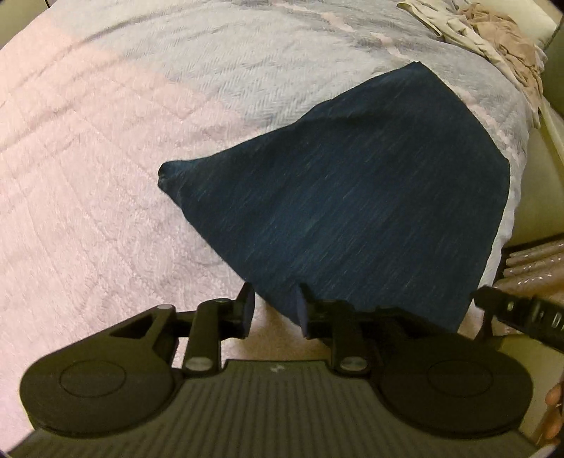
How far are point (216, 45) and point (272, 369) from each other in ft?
1.25

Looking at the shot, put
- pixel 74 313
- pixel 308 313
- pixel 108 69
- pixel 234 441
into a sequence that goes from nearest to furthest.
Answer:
pixel 234 441, pixel 308 313, pixel 74 313, pixel 108 69

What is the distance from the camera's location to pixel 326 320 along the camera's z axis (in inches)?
3.72

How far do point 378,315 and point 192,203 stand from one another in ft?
0.53

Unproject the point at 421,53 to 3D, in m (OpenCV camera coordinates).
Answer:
(0.235, -0.293, 0.305)

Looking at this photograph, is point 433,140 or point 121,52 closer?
point 433,140

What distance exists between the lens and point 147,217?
0.749ft

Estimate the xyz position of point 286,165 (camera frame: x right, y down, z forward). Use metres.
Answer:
(0.008, -0.053, 0.199)

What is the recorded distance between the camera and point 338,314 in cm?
9.6

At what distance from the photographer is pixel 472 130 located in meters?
0.21

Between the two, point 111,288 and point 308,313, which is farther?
point 111,288

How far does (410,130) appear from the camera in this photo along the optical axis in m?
0.21

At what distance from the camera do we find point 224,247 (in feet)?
0.65

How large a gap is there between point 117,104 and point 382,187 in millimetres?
320

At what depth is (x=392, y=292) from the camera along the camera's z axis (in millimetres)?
184

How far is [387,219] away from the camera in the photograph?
7.62 inches

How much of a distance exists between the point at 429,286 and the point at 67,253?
0.34m

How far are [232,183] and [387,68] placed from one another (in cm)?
28.0

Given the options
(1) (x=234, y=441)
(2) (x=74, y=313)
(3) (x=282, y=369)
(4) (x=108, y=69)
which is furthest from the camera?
(4) (x=108, y=69)

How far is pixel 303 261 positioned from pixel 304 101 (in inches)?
7.33

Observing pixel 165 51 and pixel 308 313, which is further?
pixel 165 51

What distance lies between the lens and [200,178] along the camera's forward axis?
19.9 cm

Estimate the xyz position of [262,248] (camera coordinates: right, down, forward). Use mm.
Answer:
(-11, 11, 190)
